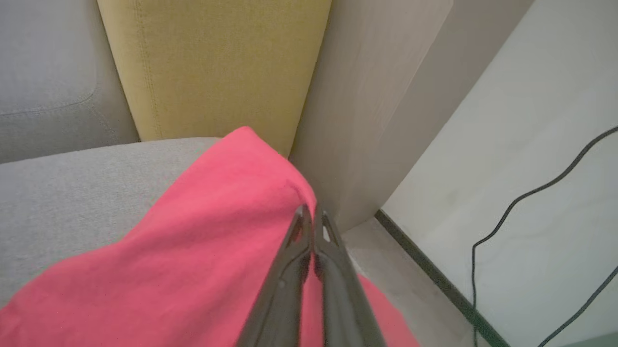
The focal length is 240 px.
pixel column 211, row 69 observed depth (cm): 34.4
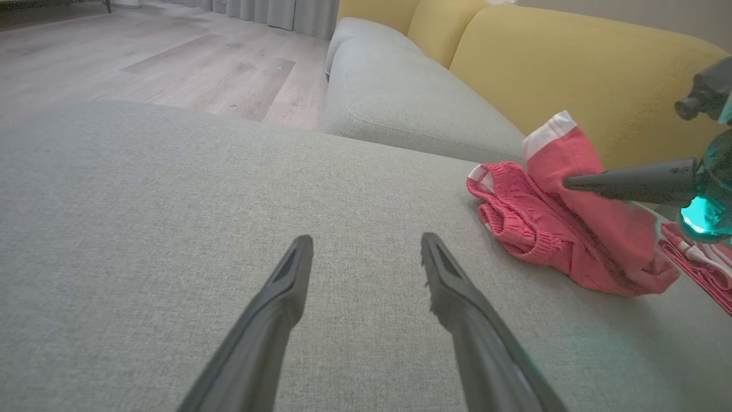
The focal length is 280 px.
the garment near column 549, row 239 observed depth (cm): 24.9
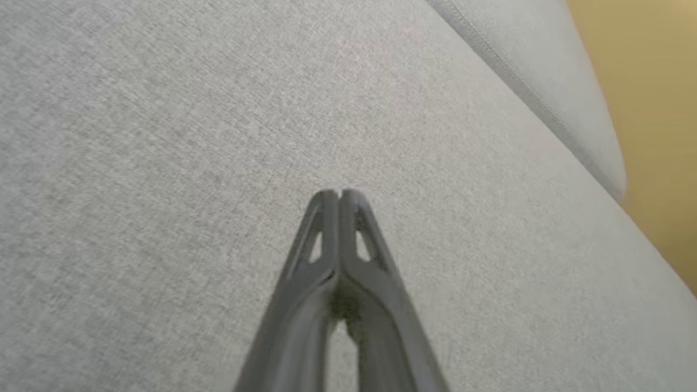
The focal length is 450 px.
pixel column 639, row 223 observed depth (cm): 83.6
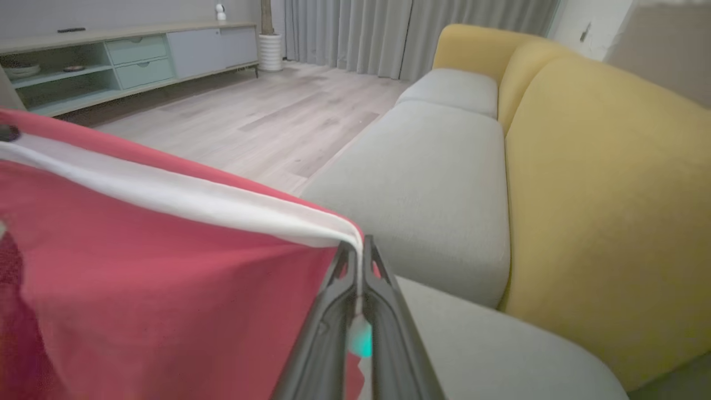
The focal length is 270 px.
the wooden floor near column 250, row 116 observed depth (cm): 205.8
